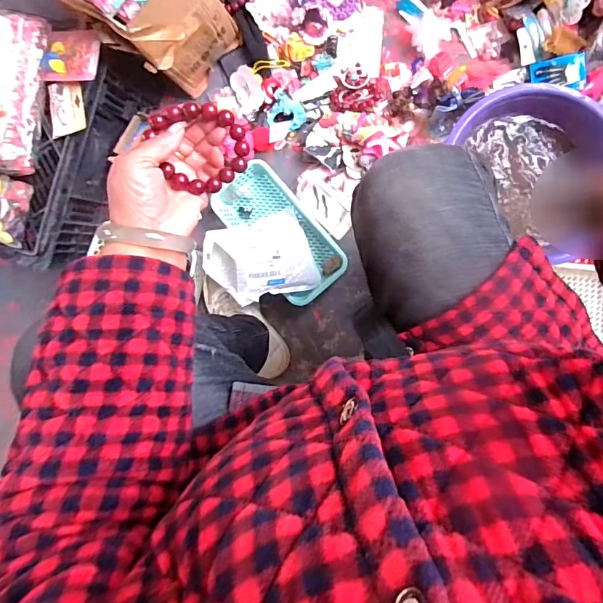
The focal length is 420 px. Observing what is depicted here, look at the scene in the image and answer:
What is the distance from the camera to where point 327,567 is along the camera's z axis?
0.174 m

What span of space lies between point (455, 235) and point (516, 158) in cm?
48.5

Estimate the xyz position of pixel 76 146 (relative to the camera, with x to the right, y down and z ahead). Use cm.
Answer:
(-35.1, -25.2, 67.8)

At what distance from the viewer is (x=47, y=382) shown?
12.76 inches

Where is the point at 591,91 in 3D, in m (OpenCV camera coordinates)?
(0.515, -0.372, 0.651)

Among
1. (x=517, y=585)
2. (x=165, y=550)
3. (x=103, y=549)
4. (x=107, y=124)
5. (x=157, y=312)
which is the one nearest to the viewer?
(x=517, y=585)

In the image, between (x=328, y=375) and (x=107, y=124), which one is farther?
(x=107, y=124)

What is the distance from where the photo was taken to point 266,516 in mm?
208

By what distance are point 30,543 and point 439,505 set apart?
23.8cm

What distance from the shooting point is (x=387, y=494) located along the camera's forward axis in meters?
0.183

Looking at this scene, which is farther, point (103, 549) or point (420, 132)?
point (420, 132)

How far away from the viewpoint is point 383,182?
13.24 inches

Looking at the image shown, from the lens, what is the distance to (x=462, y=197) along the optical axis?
0.317m

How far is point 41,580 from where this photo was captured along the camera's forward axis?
0.259 metres

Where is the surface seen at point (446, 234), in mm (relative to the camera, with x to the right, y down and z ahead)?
(116, -55, 320)

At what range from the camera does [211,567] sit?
0.209 m

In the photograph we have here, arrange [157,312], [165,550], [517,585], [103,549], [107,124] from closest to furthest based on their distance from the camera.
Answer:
[517,585]
[165,550]
[103,549]
[157,312]
[107,124]

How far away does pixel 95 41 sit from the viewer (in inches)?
23.69

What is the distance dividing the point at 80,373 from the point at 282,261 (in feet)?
1.488

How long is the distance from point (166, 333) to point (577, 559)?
278mm

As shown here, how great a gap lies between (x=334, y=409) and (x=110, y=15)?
1.953ft
